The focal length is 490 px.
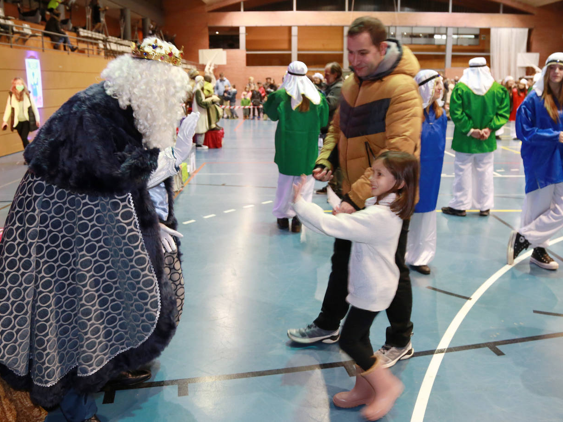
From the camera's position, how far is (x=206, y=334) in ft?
10.7

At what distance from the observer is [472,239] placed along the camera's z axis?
5.26m

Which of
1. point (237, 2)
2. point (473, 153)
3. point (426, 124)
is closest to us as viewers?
point (426, 124)

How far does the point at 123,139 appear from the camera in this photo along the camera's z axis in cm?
204

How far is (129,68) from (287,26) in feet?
106

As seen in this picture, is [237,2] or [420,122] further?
[237,2]

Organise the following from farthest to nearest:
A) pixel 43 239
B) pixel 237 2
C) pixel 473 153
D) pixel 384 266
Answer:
pixel 237 2 > pixel 473 153 > pixel 384 266 > pixel 43 239

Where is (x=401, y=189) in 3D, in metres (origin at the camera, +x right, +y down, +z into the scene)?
(0.55, -0.10, 2.27)

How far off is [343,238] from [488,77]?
4400 millimetres

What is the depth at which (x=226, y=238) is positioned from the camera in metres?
5.23

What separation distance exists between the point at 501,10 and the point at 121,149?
33.3 meters

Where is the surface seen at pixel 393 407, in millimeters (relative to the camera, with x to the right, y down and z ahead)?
(571, 1003, 2534)

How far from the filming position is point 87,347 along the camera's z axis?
206 centimetres

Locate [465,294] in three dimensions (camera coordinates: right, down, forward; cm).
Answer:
(144, 65, 390)

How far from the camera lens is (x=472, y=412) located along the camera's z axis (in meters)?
2.49

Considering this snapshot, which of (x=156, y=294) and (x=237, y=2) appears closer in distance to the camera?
(x=156, y=294)

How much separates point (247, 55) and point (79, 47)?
16.1 m

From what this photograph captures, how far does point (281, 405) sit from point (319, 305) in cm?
122

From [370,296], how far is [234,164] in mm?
7813

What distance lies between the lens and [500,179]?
8.46 m

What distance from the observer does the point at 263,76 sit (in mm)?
29905

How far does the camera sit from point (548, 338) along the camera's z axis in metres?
3.22
